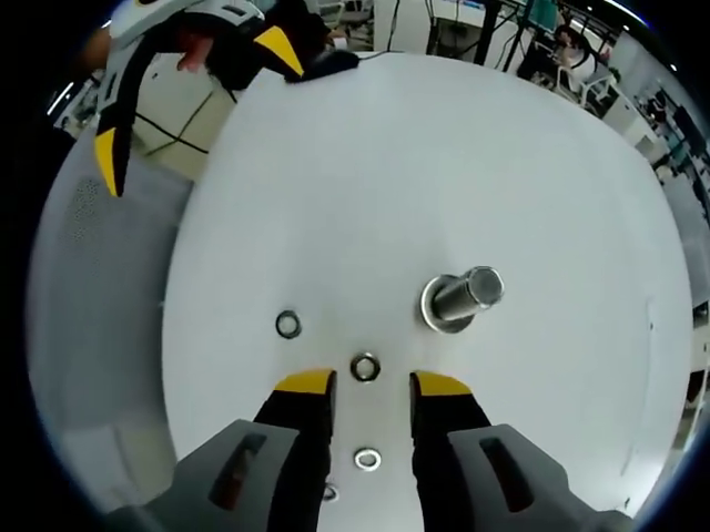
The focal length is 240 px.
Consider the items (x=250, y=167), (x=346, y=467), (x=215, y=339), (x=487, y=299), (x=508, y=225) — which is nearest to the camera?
(x=487, y=299)

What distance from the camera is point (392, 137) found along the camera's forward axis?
0.641 ft

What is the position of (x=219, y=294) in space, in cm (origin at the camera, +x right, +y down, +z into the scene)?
(-11.0, 1.7, 15.6)

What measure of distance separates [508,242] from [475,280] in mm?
107

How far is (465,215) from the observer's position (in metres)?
0.17

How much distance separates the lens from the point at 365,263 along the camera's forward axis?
16.0 cm

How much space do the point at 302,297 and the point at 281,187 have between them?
0.10 m

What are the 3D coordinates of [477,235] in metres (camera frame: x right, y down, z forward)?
(0.087, -0.028, 0.165)

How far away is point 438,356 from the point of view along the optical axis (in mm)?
141

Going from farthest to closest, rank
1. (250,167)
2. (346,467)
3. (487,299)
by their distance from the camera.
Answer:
(250,167), (346,467), (487,299)

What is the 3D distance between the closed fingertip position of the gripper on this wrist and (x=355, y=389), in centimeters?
1.9

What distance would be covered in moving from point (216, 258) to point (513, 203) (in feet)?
0.84

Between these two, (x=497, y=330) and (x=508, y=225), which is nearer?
(x=497, y=330)

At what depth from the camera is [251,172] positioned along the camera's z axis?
189 mm

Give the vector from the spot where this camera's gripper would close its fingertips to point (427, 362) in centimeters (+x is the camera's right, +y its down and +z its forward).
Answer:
(3.7, -0.4, 1.4)

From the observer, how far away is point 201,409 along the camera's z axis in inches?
5.07

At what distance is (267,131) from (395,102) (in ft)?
0.47

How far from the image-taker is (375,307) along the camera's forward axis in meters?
0.15

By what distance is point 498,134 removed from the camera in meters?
0.20

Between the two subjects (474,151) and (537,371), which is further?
(474,151)

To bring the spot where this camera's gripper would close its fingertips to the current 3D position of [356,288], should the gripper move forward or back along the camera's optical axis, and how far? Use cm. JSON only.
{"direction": "forward", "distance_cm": 3.0}

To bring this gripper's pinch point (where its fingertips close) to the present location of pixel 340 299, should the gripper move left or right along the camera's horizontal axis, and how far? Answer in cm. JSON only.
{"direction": "left", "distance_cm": 1.9}

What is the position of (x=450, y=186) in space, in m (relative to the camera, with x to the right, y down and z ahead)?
(0.073, -0.071, 0.178)

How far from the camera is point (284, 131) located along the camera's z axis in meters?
0.20

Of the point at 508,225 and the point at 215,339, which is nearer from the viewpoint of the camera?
the point at 215,339

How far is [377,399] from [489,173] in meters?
0.21

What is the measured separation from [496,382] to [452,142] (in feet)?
0.70
